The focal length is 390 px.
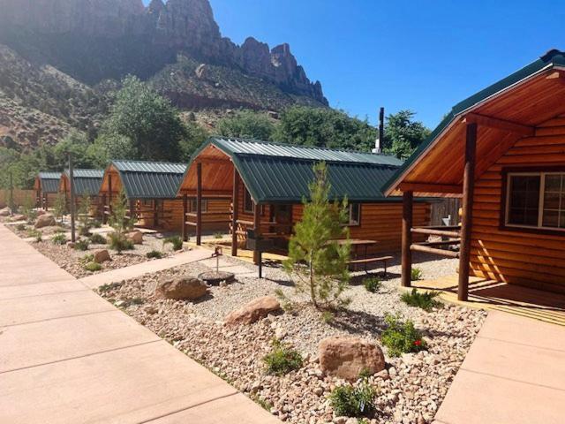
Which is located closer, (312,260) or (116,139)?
(312,260)

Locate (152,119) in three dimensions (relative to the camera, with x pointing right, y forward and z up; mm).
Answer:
(-13636, 40469, 9661)

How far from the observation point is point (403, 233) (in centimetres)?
819

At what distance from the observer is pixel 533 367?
182 inches

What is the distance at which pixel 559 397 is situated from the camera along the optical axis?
3979mm

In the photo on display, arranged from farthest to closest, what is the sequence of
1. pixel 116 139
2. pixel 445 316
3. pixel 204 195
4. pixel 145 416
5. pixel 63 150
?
1. pixel 63 150
2. pixel 116 139
3. pixel 204 195
4. pixel 445 316
5. pixel 145 416

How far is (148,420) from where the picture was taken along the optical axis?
3.76 m

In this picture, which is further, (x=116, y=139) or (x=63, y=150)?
(x=63, y=150)

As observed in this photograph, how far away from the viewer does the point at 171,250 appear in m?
14.2

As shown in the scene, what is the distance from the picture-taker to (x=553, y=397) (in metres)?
3.98

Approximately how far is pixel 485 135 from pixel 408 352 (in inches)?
191

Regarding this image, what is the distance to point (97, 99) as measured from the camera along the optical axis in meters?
73.8

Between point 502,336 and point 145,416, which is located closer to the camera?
point 145,416

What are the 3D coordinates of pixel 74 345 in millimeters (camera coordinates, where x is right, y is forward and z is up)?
(-3028, 5629, -1948)

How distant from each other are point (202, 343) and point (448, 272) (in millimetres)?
7453

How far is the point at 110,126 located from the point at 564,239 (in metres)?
42.8

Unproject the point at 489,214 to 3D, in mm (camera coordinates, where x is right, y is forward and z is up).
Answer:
(4621, 8625, -49)

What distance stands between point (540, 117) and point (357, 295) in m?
4.99

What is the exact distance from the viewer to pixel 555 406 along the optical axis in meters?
3.81

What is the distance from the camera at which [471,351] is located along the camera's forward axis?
16.6 ft

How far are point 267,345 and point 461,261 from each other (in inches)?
151

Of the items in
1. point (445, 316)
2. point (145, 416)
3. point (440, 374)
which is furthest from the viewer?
point (445, 316)

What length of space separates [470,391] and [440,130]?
4.66m
